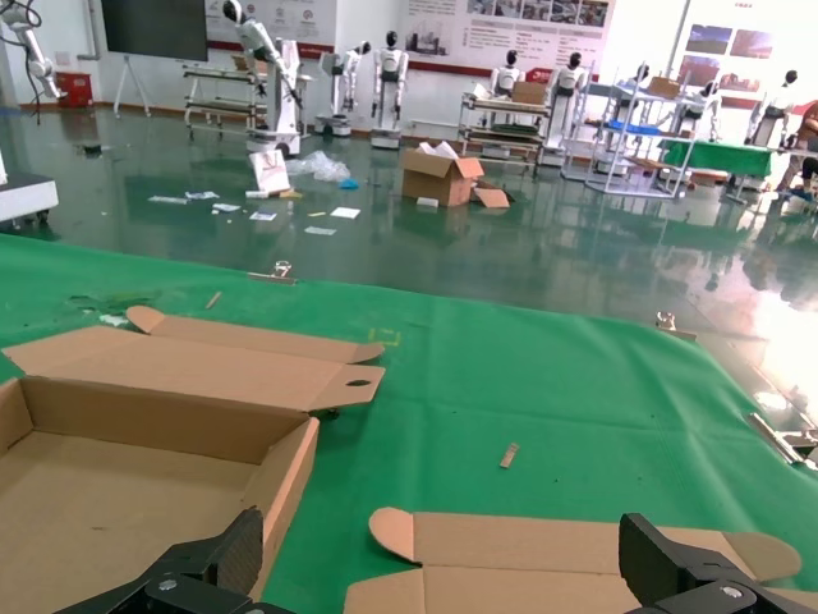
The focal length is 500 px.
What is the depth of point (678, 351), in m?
0.665
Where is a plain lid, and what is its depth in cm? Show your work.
Pixel: (192, 329)
Endpoints: (128, 318), (376, 356)
Size in the image = √((376 - 128)² + (356 - 318)²) = 251 px
Physical size ≈ 28.6 cm
Distance = focal length × physical size / size in the image = 500 × 28.6 / 251 = 57.0 cm
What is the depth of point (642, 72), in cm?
501.3
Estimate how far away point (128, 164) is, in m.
4.382
